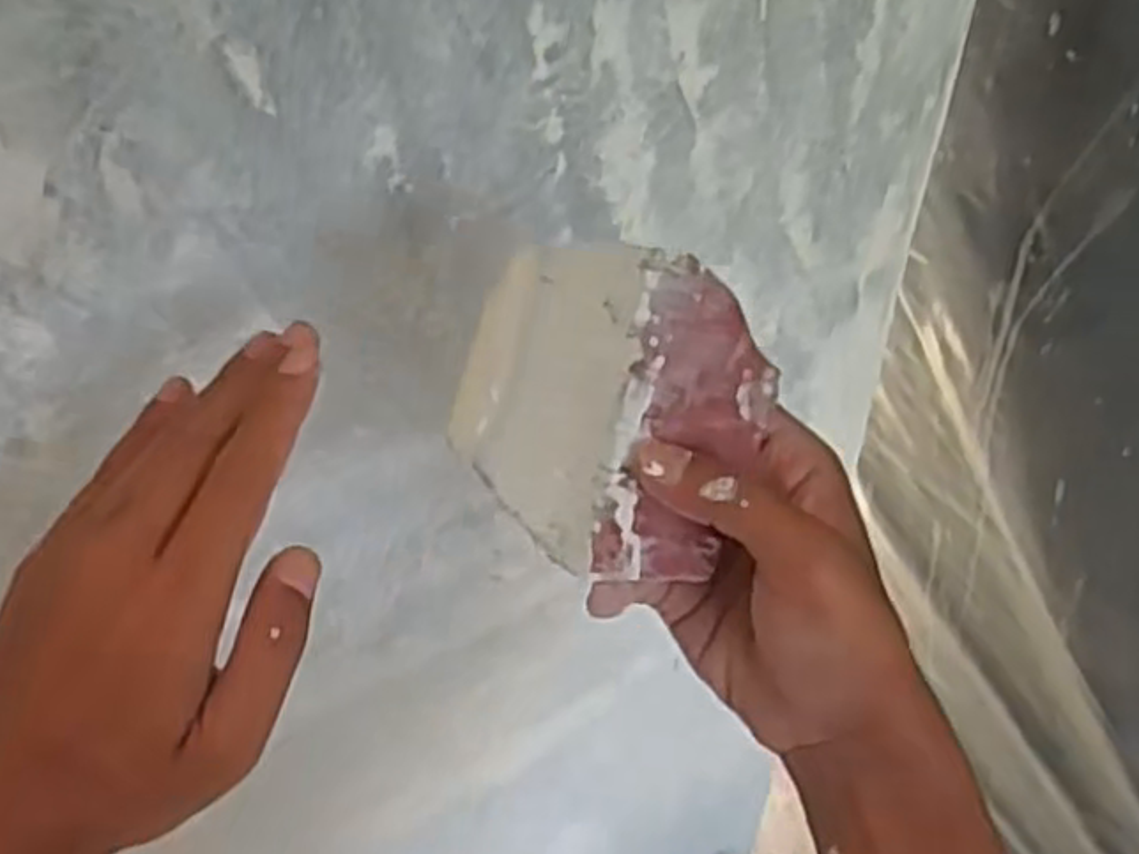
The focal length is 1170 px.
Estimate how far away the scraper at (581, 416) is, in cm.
35.1
